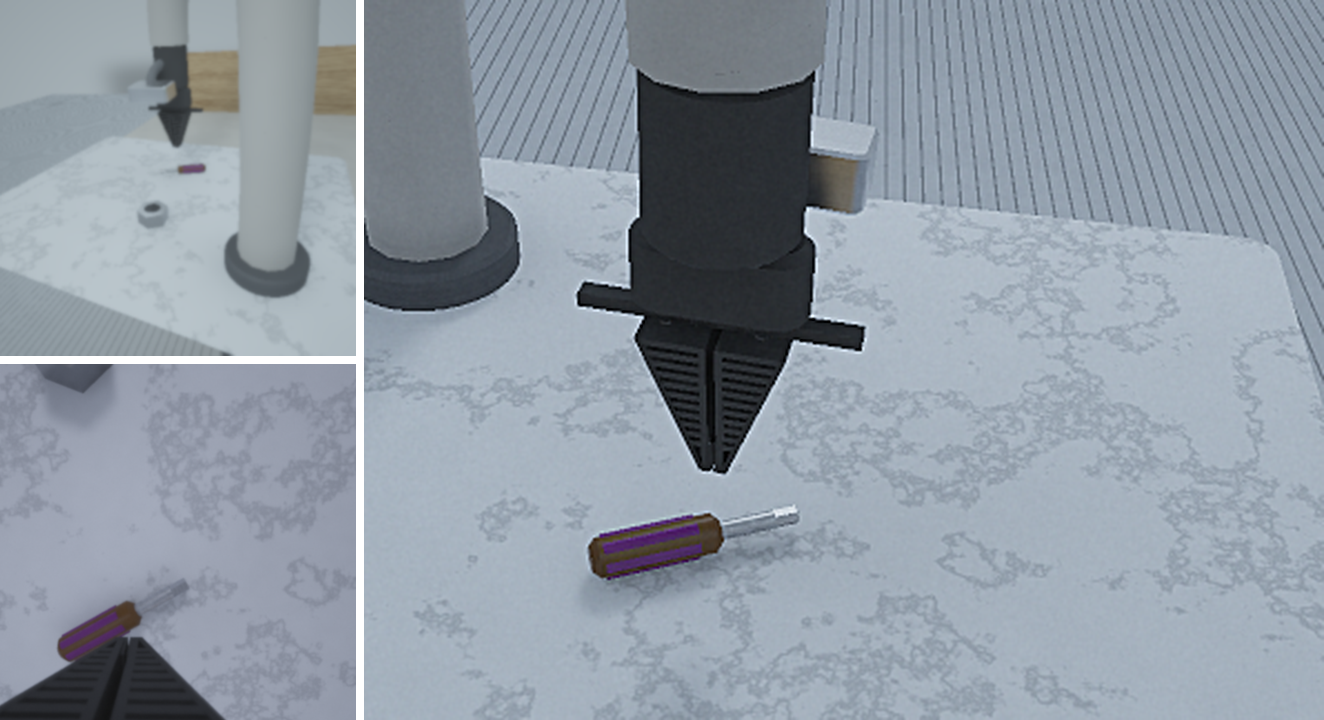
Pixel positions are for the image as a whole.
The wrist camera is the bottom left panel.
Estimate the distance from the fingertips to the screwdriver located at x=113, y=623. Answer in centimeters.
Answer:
3.9
